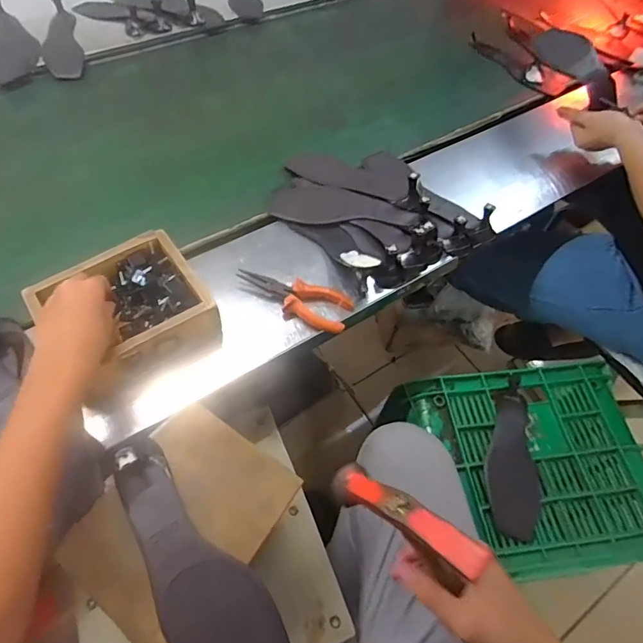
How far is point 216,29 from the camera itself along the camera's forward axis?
100.4cm

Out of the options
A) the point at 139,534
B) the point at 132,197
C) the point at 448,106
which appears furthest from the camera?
the point at 448,106

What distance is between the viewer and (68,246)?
0.697 metres

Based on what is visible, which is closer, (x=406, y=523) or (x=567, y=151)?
(x=406, y=523)

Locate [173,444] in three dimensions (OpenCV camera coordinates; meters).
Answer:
(-0.152, 0.126, 0.467)

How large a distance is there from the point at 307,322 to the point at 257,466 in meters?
0.196

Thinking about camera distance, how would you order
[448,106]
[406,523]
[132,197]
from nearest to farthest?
[406,523] → [132,197] → [448,106]

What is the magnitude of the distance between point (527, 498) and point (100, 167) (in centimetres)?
85.9

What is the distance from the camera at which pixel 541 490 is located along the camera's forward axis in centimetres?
74.0

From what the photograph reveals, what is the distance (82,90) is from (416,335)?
105.8 cm

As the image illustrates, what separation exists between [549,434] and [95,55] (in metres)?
1.116

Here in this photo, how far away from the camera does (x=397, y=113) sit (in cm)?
93.9

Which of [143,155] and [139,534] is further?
[143,155]

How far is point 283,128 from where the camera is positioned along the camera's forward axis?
0.815 meters

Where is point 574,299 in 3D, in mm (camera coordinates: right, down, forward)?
(443, -40, 818)

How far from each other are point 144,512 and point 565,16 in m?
1.369

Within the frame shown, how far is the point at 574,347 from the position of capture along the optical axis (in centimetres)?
113.8

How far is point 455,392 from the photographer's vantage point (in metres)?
0.806

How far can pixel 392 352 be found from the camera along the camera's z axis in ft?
4.930

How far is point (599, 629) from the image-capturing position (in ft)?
4.338

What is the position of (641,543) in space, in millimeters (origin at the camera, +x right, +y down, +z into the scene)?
(471, 326, 711)

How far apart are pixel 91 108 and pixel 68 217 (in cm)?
26.3

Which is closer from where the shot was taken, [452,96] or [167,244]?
[167,244]
